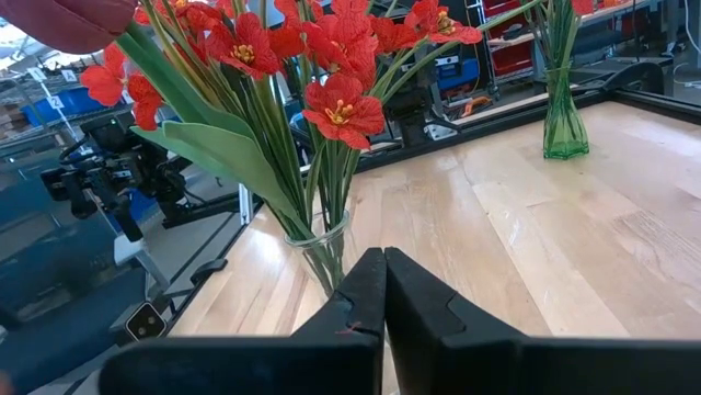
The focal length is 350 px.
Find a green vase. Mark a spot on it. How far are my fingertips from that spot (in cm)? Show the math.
Where the fingertips would meet: pixel (386, 260), depth ≈ 10.9 cm
Green vase: pixel (565, 142), depth ≈ 50.4 cm
Ahead = object depth - fingertip depth = 50.4 - 10.9 = 39.5 cm
Right of the fingertips ≈ 29.7 cm
Down from the fingertips ≈ -10.1 cm
Total distance = sqrt(ahead^2 + right^2 + down^2) = sqrt(39.5^2 + 29.7^2 + (-10.1)^2) = 50.4 cm
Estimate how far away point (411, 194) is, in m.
0.58
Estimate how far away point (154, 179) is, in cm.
81.9
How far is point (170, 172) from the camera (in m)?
0.83
